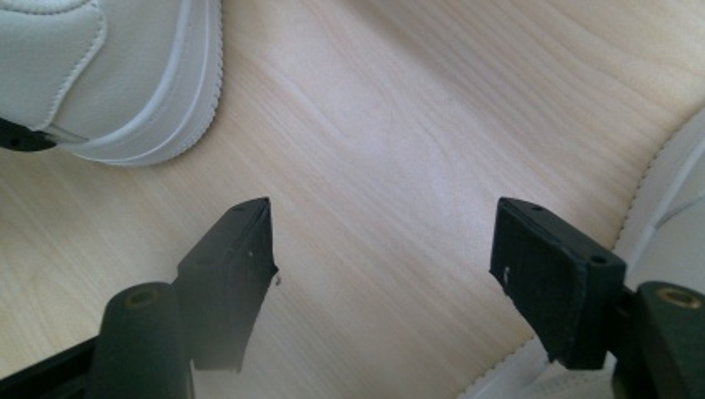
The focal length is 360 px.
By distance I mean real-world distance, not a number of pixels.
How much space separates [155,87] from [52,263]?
11.3 centimetres

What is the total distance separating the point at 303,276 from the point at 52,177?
0.144 metres

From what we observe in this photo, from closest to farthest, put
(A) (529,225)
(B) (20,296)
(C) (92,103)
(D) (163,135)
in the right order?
(A) (529,225) → (C) (92,103) → (D) (163,135) → (B) (20,296)

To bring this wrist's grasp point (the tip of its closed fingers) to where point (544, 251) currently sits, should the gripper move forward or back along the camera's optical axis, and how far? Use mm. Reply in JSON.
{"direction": "back", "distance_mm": 34}

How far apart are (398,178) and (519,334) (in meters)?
0.088

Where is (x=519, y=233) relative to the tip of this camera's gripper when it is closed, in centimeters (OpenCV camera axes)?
(3.2, 0.2, -2.4)

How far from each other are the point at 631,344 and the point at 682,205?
94 millimetres

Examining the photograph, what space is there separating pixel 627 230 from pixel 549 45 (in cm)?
9.5

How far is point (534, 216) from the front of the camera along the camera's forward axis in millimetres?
87

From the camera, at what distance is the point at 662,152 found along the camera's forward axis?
0.162 meters

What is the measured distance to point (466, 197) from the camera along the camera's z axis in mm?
170

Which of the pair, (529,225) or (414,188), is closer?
(529,225)

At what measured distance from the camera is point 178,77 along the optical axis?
0.149m

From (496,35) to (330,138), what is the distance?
0.325ft

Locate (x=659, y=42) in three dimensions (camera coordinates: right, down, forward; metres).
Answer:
(0.149, -0.076, 0.174)

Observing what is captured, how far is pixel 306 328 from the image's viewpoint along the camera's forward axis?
167 millimetres

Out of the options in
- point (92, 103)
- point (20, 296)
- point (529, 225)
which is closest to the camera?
point (529, 225)

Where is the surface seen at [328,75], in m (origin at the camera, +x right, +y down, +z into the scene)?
(-0.012, -0.063, 0.186)

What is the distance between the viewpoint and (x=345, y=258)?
0.170 m

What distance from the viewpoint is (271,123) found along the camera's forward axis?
0.604ft

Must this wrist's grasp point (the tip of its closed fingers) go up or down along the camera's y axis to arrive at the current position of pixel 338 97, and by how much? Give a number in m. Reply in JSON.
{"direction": "up", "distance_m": 0.058}

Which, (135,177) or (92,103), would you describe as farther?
(135,177)

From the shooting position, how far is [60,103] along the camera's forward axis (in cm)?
12.1

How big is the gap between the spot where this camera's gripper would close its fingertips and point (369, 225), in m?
0.060

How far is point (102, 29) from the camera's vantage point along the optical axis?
115mm

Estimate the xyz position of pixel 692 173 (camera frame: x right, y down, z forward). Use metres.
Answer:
(0.127, -0.009, 0.134)

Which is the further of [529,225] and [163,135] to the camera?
[163,135]
